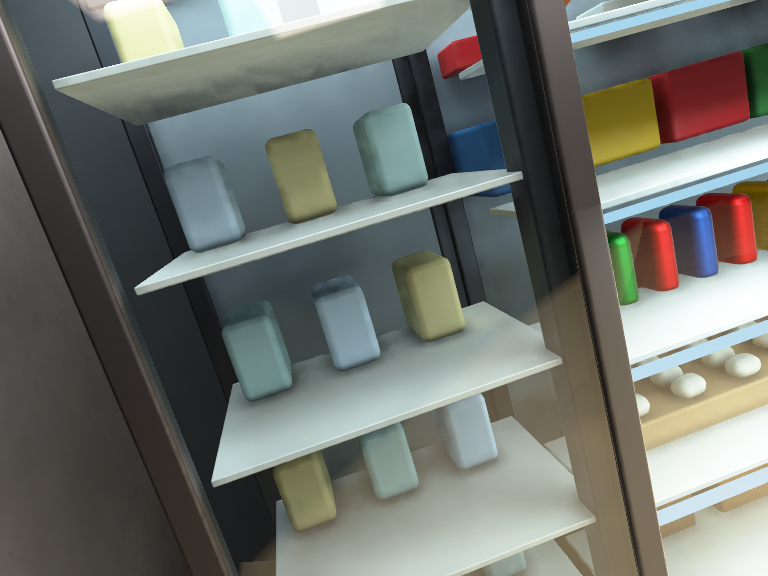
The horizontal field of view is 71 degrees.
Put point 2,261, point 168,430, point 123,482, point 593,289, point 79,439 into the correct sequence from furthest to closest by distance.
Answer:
point 123,482, point 79,439, point 2,261, point 593,289, point 168,430

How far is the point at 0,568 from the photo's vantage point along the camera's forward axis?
961 millimetres

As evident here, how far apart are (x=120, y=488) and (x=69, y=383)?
1.108ft

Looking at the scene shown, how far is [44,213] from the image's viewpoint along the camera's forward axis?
79.8 cm

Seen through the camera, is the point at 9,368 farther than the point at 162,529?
No

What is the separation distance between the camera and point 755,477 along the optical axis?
1.32 metres

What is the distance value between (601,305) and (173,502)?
0.83 m

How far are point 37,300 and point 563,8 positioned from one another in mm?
1377

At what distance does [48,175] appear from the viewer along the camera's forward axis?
2.591 ft

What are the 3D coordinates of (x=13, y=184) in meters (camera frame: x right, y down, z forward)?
(-0.999, -0.279, 1.458)

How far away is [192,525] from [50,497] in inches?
18.50

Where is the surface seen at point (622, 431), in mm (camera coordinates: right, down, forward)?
(469, 282, 1063)

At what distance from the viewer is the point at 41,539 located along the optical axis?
1100mm

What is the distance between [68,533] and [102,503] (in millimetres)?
191

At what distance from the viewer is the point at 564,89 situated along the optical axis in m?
0.92

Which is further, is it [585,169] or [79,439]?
[79,439]

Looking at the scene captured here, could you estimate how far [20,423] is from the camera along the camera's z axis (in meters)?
1.15

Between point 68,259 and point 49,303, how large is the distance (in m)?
0.76

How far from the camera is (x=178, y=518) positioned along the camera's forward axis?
921 millimetres

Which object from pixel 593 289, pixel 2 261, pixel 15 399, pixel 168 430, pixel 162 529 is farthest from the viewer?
pixel 162 529

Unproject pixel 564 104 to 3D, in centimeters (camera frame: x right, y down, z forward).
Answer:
(30.7, -31.2, 92.0)

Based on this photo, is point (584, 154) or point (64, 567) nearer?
point (584, 154)

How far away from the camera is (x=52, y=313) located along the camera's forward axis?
1.45m
